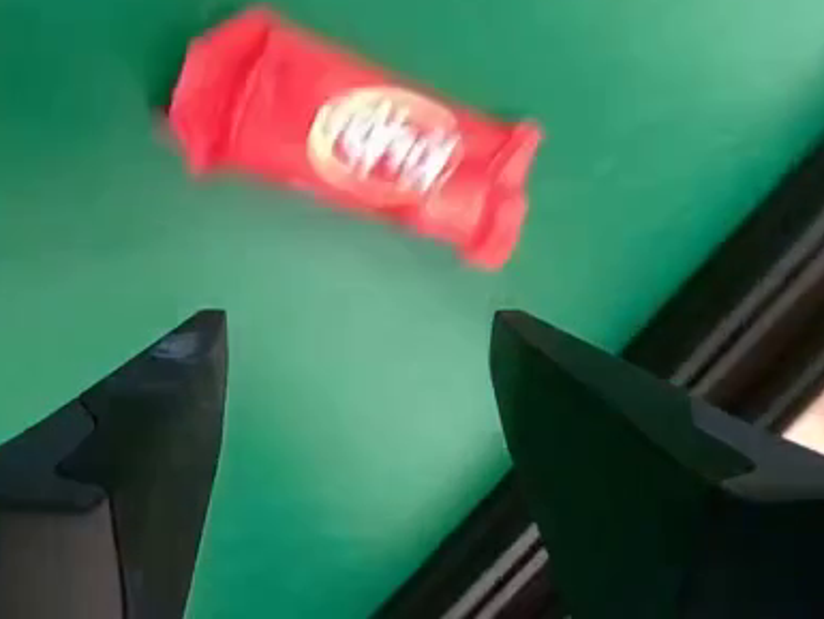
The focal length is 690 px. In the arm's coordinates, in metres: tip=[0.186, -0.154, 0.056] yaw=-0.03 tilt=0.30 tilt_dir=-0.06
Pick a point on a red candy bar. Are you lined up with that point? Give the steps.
Red candy bar: pixel (287, 112)
Spot straight below the gripper: (270, 205)
Error right in the image ≈ 0.003 m
Error up in the image ≈ 0.024 m
Image right, in the arm's axes = (cos(yaw), sin(yaw)) = (cos(-0.03), sin(-0.03)) = (1.000, -0.030)
Image up, in the arm's axes = (-sin(yaw), cos(yaw)) = (0.030, 1.000)
Move = error right × image right + error up × image up = 0.003 × (1.000, -0.030) + 0.024 × (0.030, 1.000) = (0.004, 0.024) m
Goal = tip + move = (0.186, -0.154) + (0.004, 0.024) = (0.190, -0.130) m
Length of the move = √(0.004² + 0.024²) = 0.024 m
Lined up (within 0.02 m)? 0.024 ≥ 0.02, so no
